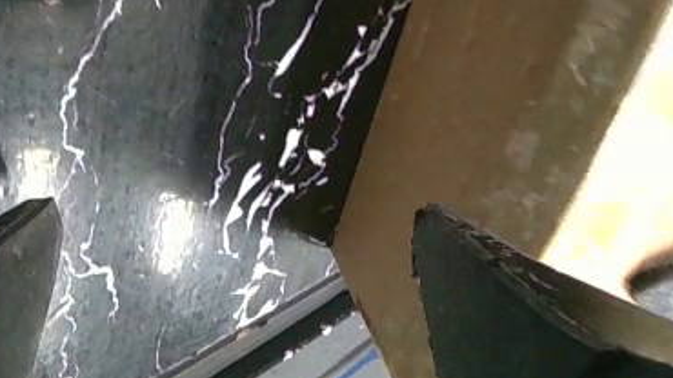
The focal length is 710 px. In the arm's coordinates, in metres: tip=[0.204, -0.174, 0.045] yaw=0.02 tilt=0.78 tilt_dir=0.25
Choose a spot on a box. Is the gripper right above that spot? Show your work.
Box: at (612, 24)
Spot straight below the gripper: (127, 128)
Offset right in the image ≈ 0.075 m
Offset up in the image ≈ 0.032 m
Image right, in the arm's axes = (cos(yaw), sin(yaw)) = (cos(0.02), sin(0.02)) = (1.000, 0.020)
Image up, in the arm's axes = (-sin(yaw), cos(yaw)) = (-0.020, 1.000)
Move = offset right × image right + offset up × image up = 0.075 × (1.000, 0.020) + 0.032 × (-0.020, 1.000) = (0.074, 0.034) m
Goal = tip + move = (0.204, -0.174) + (0.074, 0.034) = (0.278, -0.140) m
Distance to move = √(0.074² + 0.034²) = 0.081 m
Lined up (within 0.02 m)? 0.081 ≥ 0.02, so no
